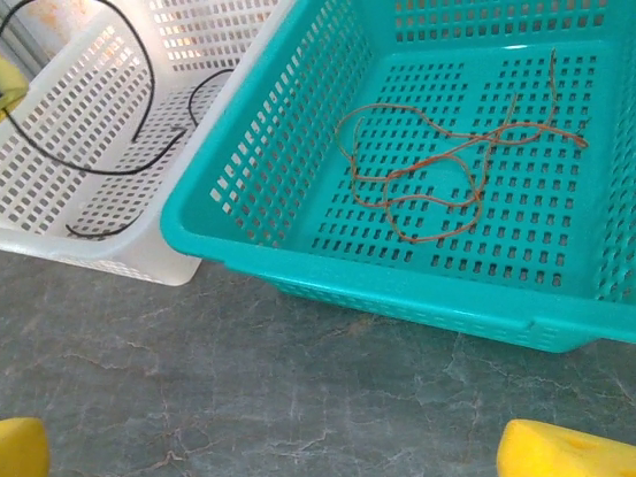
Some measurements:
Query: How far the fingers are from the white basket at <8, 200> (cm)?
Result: Roughly 43.7 centimetres.
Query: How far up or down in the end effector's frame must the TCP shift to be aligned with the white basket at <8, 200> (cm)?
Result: Down 5.4 centimetres.
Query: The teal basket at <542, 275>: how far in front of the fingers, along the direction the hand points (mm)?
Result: Roughly 180 millimetres.
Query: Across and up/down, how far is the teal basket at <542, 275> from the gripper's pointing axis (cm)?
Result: Right 16.7 centimetres, down 5.1 centimetres.
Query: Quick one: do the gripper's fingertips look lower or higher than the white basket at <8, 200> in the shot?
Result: Lower.
